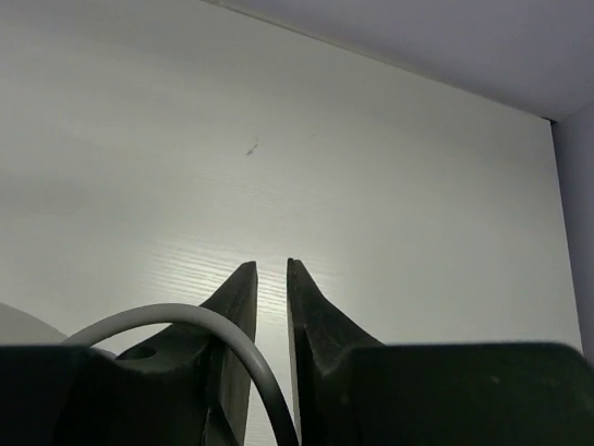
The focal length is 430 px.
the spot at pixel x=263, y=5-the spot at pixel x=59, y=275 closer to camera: spot at pixel x=59, y=275
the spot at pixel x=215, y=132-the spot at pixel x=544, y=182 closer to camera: spot at pixel x=215, y=132
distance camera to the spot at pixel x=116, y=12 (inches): 19
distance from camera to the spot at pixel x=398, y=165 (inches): 21
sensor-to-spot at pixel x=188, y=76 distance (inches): 19
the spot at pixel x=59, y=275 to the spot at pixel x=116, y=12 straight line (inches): 12
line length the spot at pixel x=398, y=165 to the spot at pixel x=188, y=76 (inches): 11
